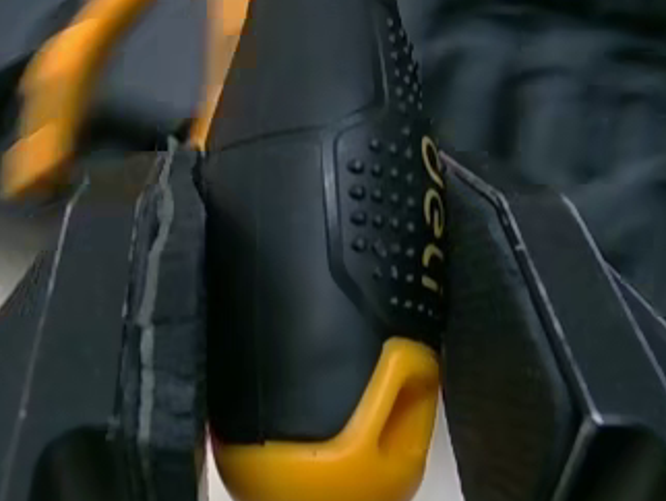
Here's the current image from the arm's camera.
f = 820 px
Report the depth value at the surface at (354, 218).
7.4 centimeters
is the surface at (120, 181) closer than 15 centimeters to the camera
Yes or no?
Yes
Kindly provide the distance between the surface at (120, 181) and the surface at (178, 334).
2.3 centimeters
